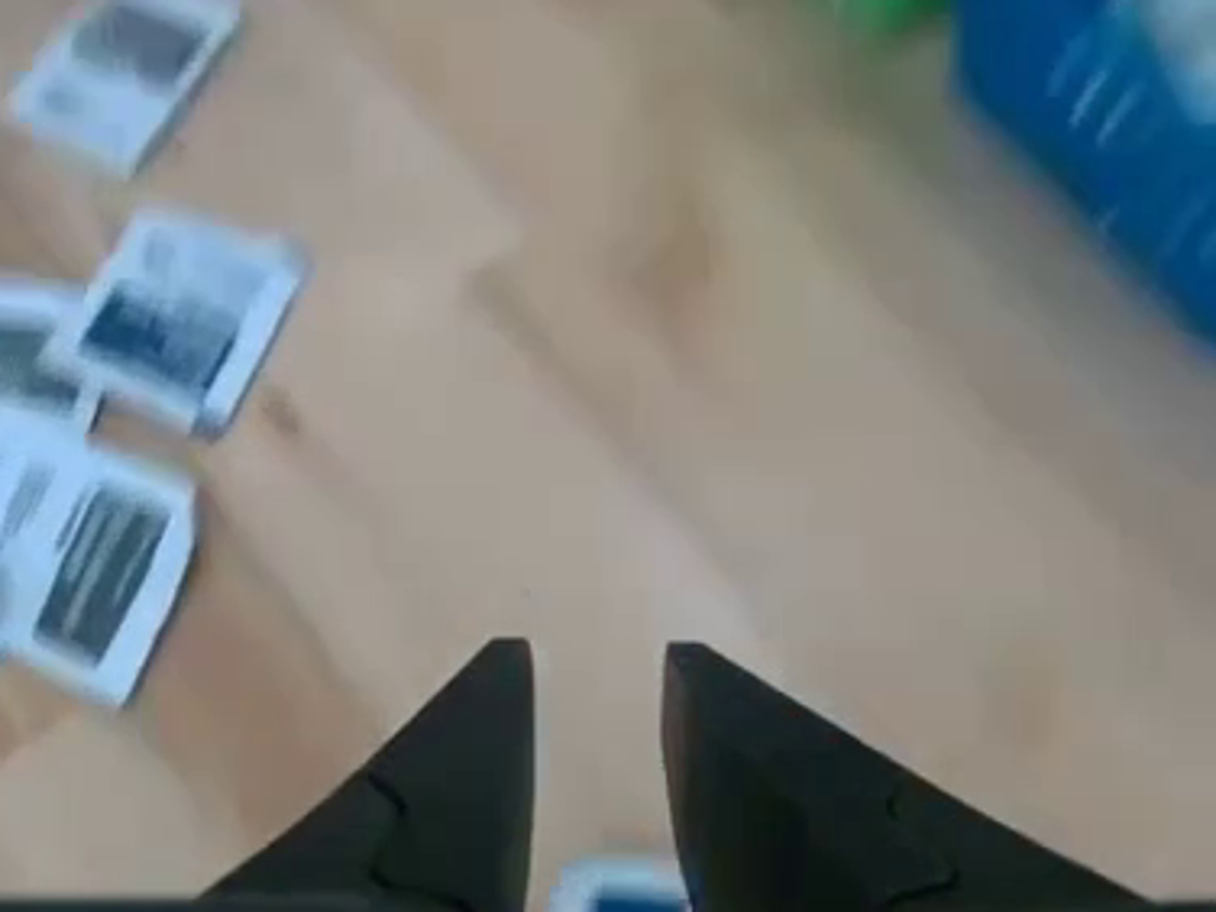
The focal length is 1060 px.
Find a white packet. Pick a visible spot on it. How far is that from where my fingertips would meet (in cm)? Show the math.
Where the fingertips would meet: pixel (602, 681), depth ≈ 10.9 cm
White packet: pixel (163, 337), depth ≈ 25.7 cm
Ahead = object depth - fingertip depth = 25.7 - 10.9 = 14.8 cm
Right of the fingertips ≈ -9.3 cm
Down from the fingertips ≈ -5.9 cm
Total distance = √(ahead² + right² + down²) = √(14.8² + (-9.3)² + (-5.9)²) = 18.4 cm
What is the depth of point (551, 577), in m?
0.222
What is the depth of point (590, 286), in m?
0.244
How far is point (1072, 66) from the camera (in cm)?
19.8
